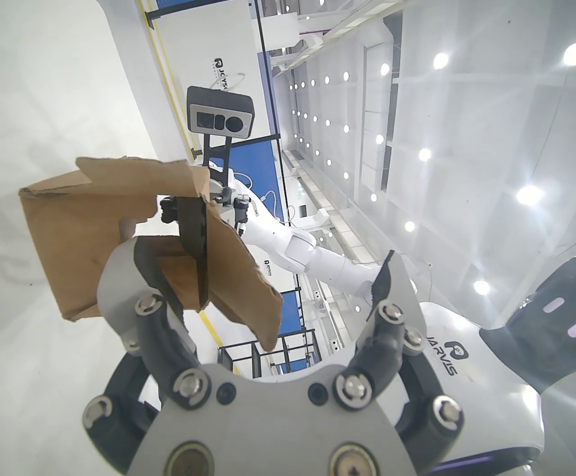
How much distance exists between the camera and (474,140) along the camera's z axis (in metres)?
2.94

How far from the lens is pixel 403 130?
4069 mm

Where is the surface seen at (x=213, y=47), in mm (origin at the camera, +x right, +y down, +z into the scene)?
(-648, -2067, 2174)

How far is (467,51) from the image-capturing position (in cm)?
265.9

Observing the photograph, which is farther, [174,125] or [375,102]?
[375,102]

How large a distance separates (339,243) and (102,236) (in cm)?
646.8

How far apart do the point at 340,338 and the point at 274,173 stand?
4190 millimetres

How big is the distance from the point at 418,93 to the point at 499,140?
1.64 meters

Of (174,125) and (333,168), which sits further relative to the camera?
(333,168)

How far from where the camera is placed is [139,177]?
95mm

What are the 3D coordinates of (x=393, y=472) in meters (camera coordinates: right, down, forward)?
(0.026, 0.051, 0.042)

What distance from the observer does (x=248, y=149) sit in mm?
2779

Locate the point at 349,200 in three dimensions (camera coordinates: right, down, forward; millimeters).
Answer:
(2163, -1198, 6240)

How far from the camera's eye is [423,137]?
3725 mm

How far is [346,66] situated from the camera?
498.3cm

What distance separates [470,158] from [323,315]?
429.7 centimetres

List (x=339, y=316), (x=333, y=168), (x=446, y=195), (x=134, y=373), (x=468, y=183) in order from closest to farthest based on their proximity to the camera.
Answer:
(x=134, y=373) < (x=468, y=183) < (x=446, y=195) < (x=339, y=316) < (x=333, y=168)

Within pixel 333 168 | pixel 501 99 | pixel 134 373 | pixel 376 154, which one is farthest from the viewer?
pixel 333 168

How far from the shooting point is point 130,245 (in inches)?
3.72

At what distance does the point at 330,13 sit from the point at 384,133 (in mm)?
2603

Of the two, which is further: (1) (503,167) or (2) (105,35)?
(1) (503,167)

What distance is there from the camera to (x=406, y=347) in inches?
2.95

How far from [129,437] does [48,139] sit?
0.36m
